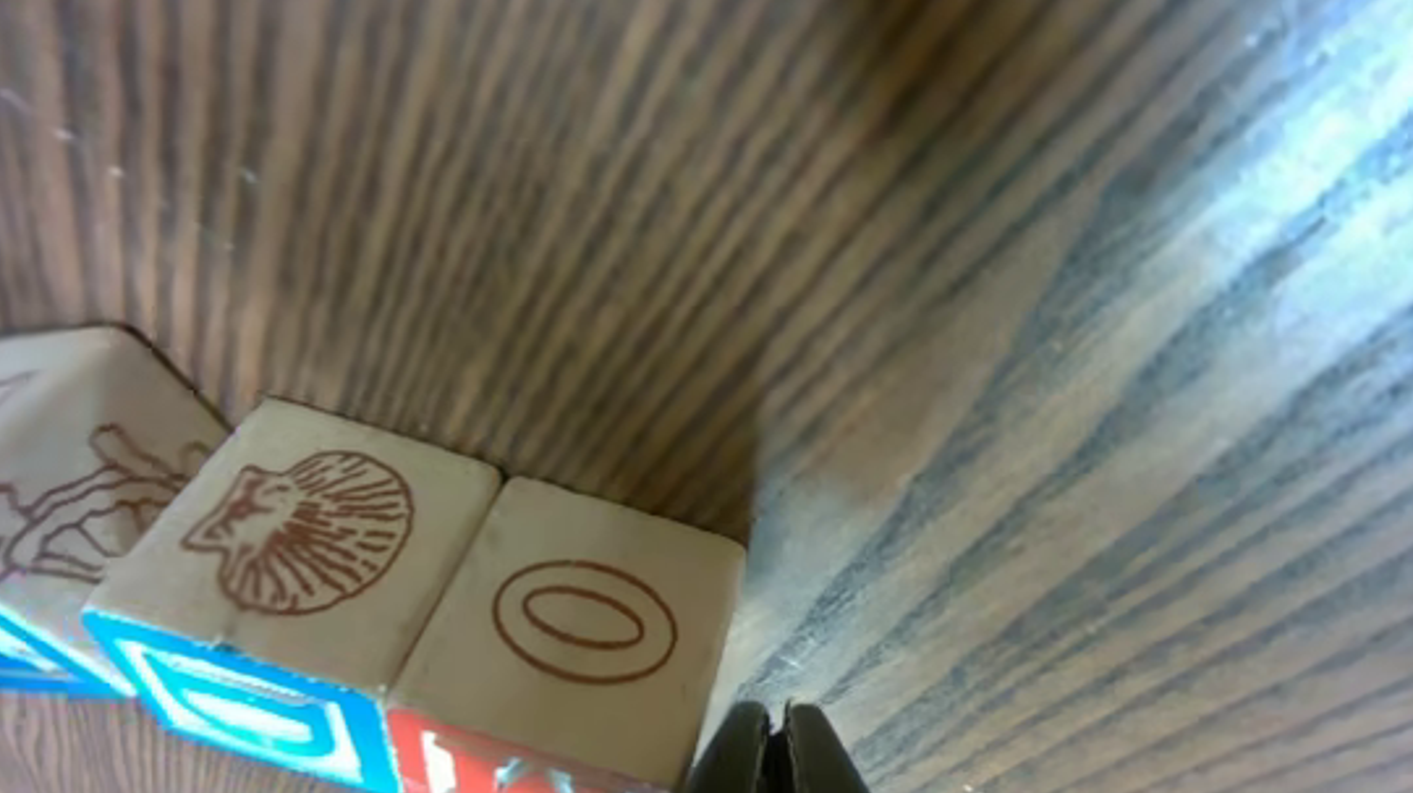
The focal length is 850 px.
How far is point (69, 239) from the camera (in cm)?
9.0
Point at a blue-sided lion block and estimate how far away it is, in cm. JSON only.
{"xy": [260, 613], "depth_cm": 8.1}
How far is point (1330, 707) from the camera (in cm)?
10.2
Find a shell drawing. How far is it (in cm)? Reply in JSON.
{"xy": [304, 529], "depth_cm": 8.8}
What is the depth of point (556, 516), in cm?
9.6
